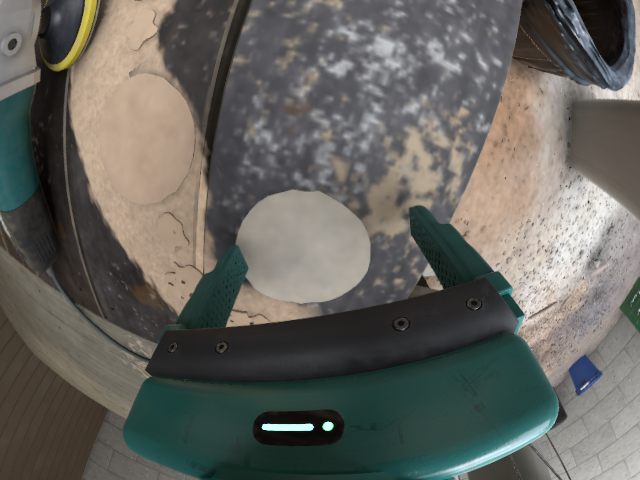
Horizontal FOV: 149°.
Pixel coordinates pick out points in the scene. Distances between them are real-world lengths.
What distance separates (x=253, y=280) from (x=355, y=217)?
0.302 ft

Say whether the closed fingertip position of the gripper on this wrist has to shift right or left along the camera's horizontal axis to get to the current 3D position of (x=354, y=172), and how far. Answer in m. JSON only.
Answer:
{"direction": "right", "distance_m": 0.020}

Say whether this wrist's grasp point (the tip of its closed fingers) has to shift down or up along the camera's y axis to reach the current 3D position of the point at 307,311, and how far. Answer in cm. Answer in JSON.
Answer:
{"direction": "down", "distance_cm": 6.3}

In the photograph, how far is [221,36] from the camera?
0.340 ft

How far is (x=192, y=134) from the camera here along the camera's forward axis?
0.438ft

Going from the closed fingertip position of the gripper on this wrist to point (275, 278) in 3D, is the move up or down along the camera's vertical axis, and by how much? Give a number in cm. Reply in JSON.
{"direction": "down", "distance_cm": 3.0}

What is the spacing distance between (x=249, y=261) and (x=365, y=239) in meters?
0.086

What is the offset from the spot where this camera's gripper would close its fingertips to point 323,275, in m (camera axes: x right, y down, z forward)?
(0.000, 0.028, 0.034)

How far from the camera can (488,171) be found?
382 millimetres

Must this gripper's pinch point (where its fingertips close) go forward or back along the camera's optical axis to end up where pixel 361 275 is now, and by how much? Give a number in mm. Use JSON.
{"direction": "forward", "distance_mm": 30}

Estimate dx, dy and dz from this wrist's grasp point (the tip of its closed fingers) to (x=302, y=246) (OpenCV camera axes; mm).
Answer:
(-15, 5, 21)

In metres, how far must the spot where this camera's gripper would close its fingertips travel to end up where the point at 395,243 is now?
0.057

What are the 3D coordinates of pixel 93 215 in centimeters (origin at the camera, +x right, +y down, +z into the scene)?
(-21.8, -2.4, 16.2)

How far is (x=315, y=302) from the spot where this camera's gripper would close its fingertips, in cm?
7.3

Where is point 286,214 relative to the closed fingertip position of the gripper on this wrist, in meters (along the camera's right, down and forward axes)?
(-0.025, -0.017, 0.009)

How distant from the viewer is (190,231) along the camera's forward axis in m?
0.169

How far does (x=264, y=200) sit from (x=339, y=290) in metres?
0.093

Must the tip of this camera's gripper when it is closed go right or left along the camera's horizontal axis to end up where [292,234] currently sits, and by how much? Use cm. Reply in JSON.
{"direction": "left", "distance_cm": 2.1}

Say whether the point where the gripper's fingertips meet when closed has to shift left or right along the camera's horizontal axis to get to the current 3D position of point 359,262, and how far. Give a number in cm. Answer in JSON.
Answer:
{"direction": "right", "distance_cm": 2.7}

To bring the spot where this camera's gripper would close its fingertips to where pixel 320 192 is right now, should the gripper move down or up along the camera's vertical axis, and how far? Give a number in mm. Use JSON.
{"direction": "up", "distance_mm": 30}
